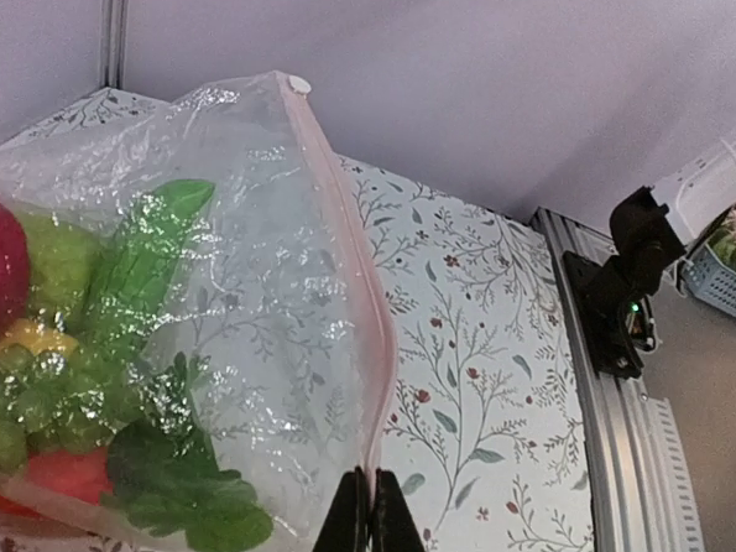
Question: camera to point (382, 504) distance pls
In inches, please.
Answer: 3.0 in

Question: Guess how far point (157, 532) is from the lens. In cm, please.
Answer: 16.3 cm

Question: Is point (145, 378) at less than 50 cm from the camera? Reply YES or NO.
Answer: YES

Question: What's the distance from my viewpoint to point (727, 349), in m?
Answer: 0.518 m

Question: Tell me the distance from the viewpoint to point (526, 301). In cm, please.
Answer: 43.4 cm

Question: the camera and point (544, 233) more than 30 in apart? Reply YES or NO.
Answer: NO

